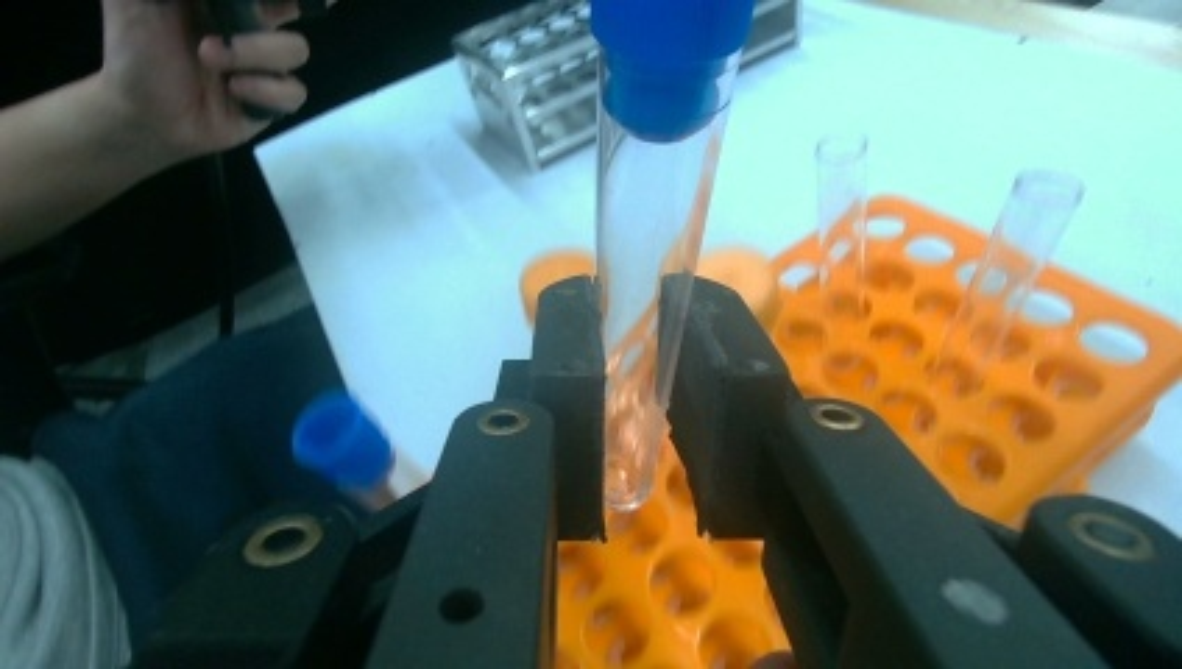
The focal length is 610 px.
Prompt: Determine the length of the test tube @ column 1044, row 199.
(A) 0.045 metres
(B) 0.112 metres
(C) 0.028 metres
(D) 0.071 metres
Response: (D)

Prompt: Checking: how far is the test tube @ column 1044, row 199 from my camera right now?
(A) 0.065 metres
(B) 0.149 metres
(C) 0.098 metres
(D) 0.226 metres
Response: (B)

